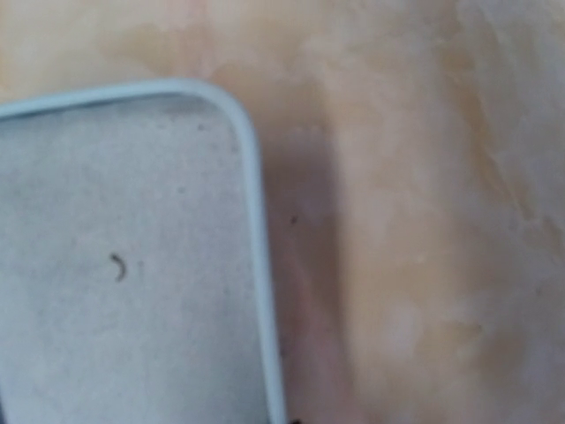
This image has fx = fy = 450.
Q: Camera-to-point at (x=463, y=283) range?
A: 13 cm
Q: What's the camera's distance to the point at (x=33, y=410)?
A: 11 cm
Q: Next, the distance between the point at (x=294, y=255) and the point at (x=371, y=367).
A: 4 cm
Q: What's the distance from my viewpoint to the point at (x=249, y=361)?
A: 11 cm
